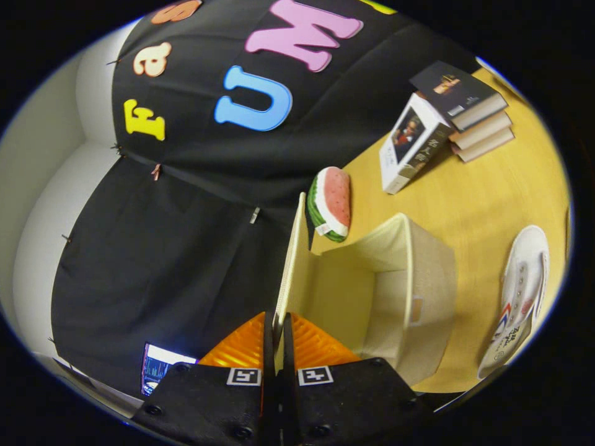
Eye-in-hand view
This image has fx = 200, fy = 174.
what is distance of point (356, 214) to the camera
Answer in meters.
~0.64 m

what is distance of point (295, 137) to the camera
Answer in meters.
~0.74 m

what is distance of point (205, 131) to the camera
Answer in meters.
~0.74 m

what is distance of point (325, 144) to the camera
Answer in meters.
~0.74 m

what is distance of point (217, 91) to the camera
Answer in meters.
~0.57 m

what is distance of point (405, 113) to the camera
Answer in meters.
~0.39 m

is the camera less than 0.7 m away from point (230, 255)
no

